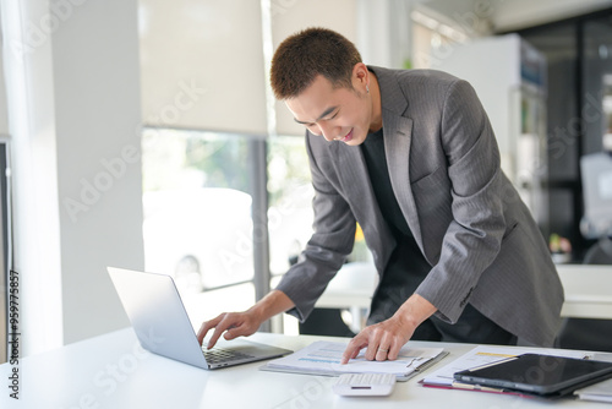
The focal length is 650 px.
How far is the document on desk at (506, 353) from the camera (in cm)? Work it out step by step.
Edge pixels: (423, 385), (578, 350)
Physical span across the view ≈ 32.6 cm
Span in the image = √((578 − 423)² + (385 − 350)²) = 159 px
Depth = focal length × physical span / span in the image = 650 × 32.6 / 159 = 133.3 cm
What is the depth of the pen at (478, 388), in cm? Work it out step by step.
Edge pixels: (451, 384), (504, 391)
Physical span across the view ≈ 9.5 cm
Span in the image = √((504 − 451)² + (391 − 384)²) = 53 px
Depth = focal length × physical span / span in the image = 650 × 9.5 / 53 = 116.5 cm
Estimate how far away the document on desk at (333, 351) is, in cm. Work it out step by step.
Edge pixels: (262, 369), (447, 352)
Physical span across the view ≈ 39.4 cm
Span in the image = √((447 − 262)² + (369 − 352)²) = 186 px
Depth = focal length × physical span / span in the image = 650 × 39.4 / 186 = 137.7 cm
